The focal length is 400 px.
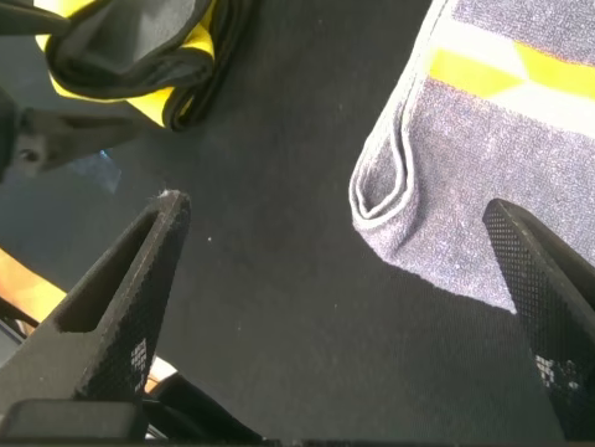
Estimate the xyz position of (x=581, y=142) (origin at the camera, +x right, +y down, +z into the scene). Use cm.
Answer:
(15.0, -4.3, 20.7)

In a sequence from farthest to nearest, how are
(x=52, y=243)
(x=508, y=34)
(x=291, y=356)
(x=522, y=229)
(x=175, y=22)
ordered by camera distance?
(x=52, y=243) > (x=291, y=356) > (x=175, y=22) > (x=508, y=34) > (x=522, y=229)

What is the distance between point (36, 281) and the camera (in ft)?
1.52

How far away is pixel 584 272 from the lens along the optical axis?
3.58 inches

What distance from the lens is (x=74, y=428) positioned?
6.1cm

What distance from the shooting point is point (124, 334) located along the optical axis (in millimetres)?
83

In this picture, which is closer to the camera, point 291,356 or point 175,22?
point 175,22

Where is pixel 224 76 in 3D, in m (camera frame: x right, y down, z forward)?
(-0.057, -0.117, 0.323)

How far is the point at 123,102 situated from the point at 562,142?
13.32 inches

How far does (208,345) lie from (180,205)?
276mm

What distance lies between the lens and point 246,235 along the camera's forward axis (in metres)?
0.34

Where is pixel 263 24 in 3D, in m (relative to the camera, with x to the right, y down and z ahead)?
(-0.026, -0.151, 0.306)

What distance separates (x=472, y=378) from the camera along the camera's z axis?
11.33 inches

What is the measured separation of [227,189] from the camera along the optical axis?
336mm

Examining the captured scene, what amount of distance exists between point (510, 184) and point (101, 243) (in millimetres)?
357

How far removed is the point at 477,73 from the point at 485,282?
4.55 inches

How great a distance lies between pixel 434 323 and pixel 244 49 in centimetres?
25.3

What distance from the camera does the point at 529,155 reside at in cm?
21.6

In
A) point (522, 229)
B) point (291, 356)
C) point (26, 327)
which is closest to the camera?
point (522, 229)

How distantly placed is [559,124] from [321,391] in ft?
0.84

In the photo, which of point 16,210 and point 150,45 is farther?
point 16,210

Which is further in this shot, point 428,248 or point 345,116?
point 345,116

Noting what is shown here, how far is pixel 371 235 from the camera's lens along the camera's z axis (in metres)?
0.23
